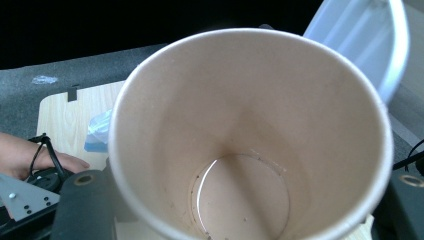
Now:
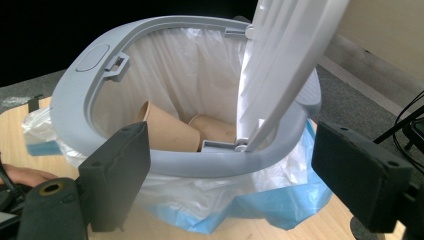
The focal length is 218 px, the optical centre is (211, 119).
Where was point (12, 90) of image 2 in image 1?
[42, 69]
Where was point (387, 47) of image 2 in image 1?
[413, 76]
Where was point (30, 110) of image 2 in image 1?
[69, 99]
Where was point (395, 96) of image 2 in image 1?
[414, 126]
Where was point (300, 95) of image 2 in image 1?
hidden
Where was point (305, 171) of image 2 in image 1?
hidden
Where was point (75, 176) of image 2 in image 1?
[104, 166]
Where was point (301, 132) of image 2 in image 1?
hidden
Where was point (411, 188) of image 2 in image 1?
on the gripper
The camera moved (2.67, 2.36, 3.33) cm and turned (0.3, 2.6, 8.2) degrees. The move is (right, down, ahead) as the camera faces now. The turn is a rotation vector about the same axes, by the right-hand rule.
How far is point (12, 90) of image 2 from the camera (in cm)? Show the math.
Match in image 1: (42, 69)
Lens distortion: small
Corrected for the turn = (42, 69) rotated by (-0.3, -2.6, -8.2) degrees = (20, 95)
Parallax in x = 20 − 12 = 8 px, too small to triangulate
Estimated depth ≈ 139.3 cm
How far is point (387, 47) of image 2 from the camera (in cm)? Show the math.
Match in image 1: (413, 76)
Lens distortion: small
Corrected for the turn = (413, 76) rotated by (-0.3, -2.6, -8.2) degrees = (387, 52)
Parallax in y = 52 − 47 = 5 px, too small to triangulate
Estimated depth ≈ 136.8 cm
